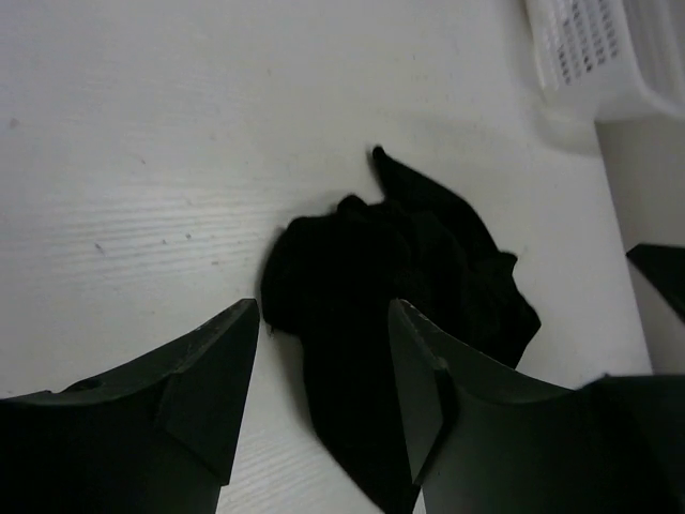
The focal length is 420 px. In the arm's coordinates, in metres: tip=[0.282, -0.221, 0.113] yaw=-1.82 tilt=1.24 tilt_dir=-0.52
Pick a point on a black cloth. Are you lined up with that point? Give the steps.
Black cloth: at (420, 246)
Where the gripper would land if it went straight down: (213, 332)
Offset right in the image ≈ 0.093 m
Offset up in the image ≈ 0.049 m
Image right, in the arm's axes = (cos(yaw), sin(yaw)) = (cos(-1.82), sin(-1.82)) = (-0.247, -0.969)
Image up, in the arm's axes = (-sin(yaw), cos(yaw)) = (0.969, -0.247)
Move = offset right * image right + offset up * image up = 0.093 * (-0.247, -0.969) + 0.049 * (0.969, -0.247) = (0.025, -0.102) m
Goal = tip + move = (0.282, -0.221) + (0.025, -0.102) = (0.307, -0.323) m
Distance to move = sqrt(0.025^2 + (-0.102)^2) = 0.105 m
Lined up (within 0.02 m)? 0.105 >= 0.02, so no
